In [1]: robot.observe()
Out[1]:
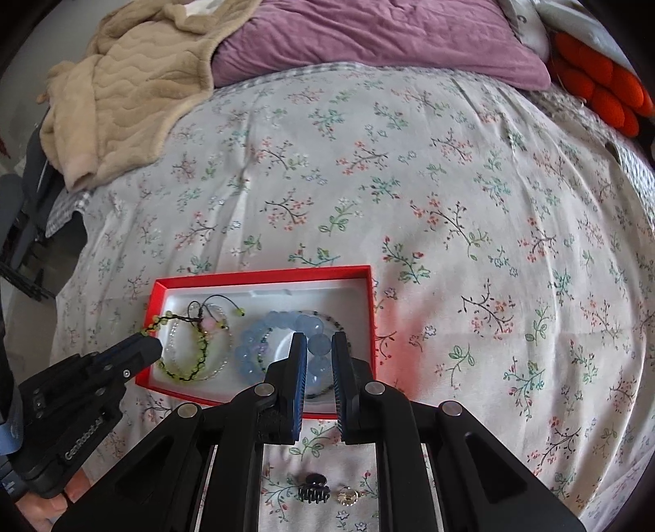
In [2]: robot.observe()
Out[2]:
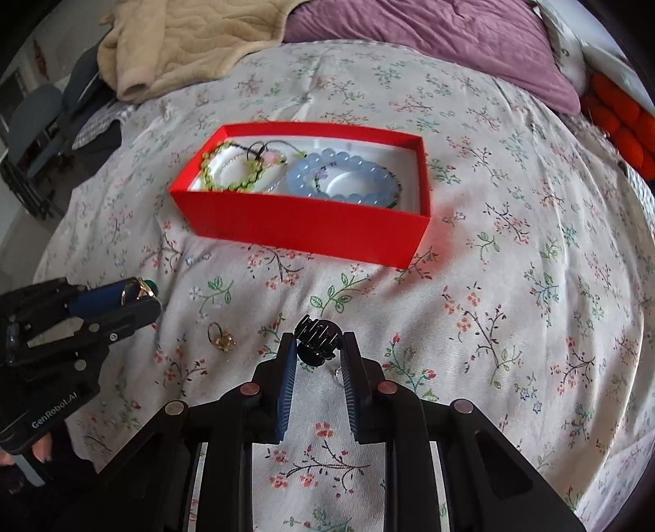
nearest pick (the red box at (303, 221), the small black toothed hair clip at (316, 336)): The small black toothed hair clip
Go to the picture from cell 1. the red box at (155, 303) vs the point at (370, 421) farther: The red box at (155, 303)
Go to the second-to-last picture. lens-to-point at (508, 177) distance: 8.5 inches
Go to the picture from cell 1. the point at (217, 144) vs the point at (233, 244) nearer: The point at (233, 244)
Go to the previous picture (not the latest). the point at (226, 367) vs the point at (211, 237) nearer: The point at (226, 367)
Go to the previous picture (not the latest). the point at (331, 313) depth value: 6.6 inches
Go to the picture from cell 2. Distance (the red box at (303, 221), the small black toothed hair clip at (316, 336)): 2.9 inches
